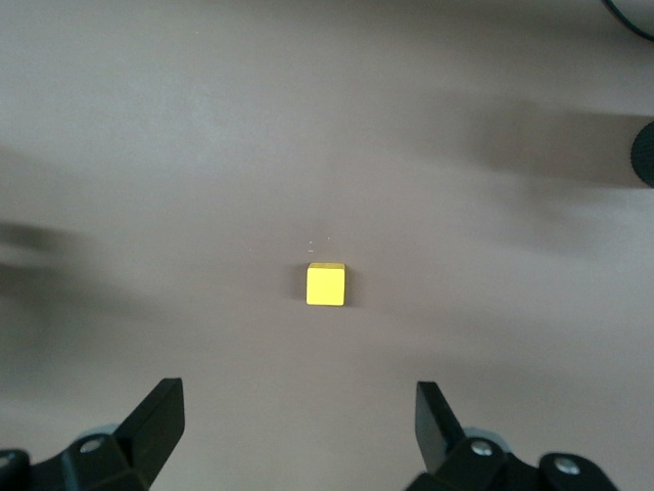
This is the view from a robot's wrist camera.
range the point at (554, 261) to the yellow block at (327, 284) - 32.3 centimetres
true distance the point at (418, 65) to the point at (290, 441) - 57.9 centimetres
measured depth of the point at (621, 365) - 56.8 centimetres
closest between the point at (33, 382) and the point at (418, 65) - the point at (418, 65)
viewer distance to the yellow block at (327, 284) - 52.6 centimetres
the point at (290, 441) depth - 60.9 centimetres
